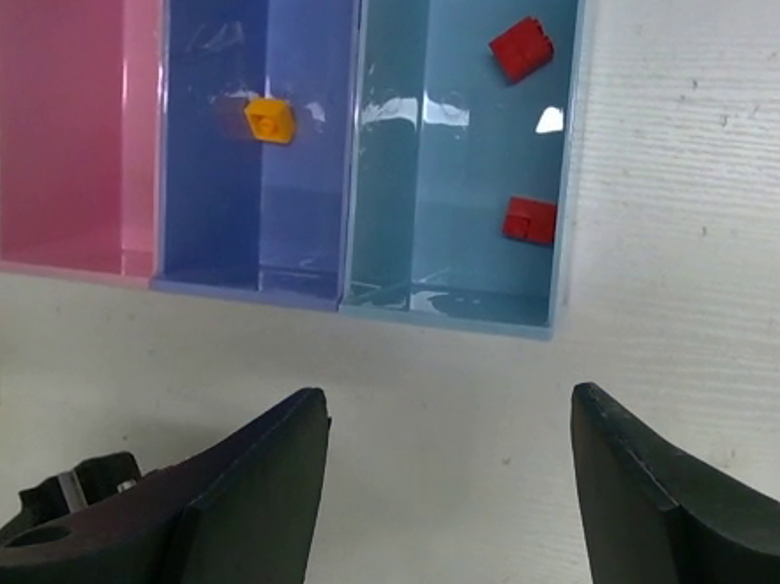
Query: Please say whether the red lego at [523, 50] is too wide for gripper fingers that open to 0.4 inches. Write 1 for yes and 0 for no.
Result: 1
Query: left or right: which way should the red lego at [523, 50] move to be centred horizontally in the shot?
Result: Left
